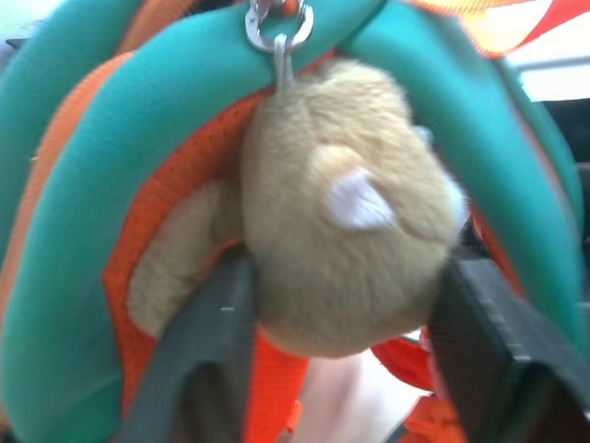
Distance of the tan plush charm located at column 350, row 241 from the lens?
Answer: around 78 millimeters
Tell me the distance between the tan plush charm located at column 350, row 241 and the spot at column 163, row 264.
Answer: around 42 millimeters
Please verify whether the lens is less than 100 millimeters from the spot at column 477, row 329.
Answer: yes
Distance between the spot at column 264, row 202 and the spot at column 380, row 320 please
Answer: around 37 millimeters
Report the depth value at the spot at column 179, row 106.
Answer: around 71 millimeters
